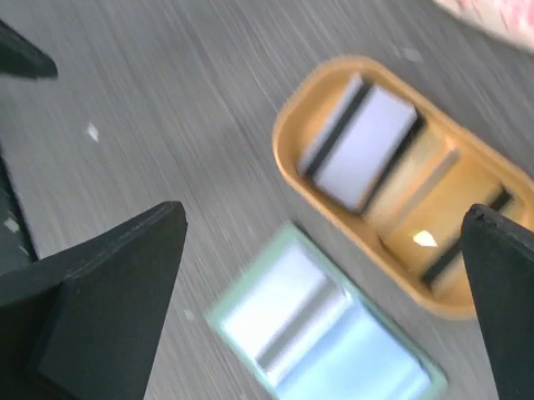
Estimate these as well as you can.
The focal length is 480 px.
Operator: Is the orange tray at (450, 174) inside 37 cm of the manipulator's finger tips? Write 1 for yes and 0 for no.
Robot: 1
